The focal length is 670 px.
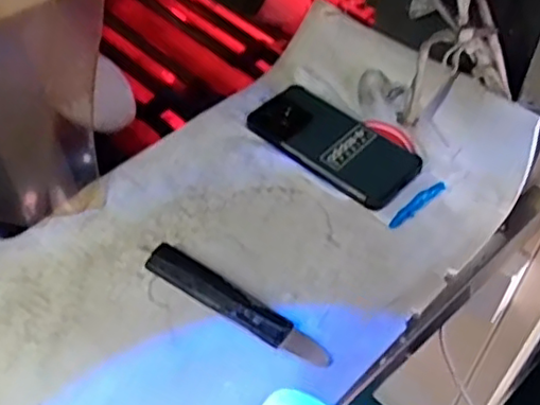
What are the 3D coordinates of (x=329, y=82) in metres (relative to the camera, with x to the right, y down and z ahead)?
(0.063, -0.128, 0.708)

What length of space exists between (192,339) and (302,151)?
0.213 meters

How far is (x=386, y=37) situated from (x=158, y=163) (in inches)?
10.74

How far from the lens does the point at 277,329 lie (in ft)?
1.699

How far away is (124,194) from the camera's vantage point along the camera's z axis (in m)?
0.614

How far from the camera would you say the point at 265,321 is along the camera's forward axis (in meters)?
0.520

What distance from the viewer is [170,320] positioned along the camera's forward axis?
53.5 centimetres

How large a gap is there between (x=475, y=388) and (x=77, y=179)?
0.550m

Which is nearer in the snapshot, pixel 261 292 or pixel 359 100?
pixel 261 292

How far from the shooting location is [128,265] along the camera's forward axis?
1.857 feet

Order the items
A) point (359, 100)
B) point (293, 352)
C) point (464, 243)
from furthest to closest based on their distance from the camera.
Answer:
point (359, 100), point (464, 243), point (293, 352)

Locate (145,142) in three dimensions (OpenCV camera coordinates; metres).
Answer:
(-0.134, -0.065, 0.732)

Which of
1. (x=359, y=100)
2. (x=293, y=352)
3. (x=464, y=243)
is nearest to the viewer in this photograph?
(x=293, y=352)

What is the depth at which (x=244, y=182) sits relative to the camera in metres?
0.627

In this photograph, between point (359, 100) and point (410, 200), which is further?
point (359, 100)

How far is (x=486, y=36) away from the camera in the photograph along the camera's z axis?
53.6 centimetres

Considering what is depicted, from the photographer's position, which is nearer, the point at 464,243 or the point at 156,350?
the point at 156,350

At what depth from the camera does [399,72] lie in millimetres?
682

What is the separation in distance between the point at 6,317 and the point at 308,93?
13.97 inches

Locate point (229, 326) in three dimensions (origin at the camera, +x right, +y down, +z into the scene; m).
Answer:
(-0.031, 0.096, 0.523)

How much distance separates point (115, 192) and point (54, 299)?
4.57 inches

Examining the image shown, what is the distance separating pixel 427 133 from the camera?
0.637m

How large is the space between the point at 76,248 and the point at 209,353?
0.502ft
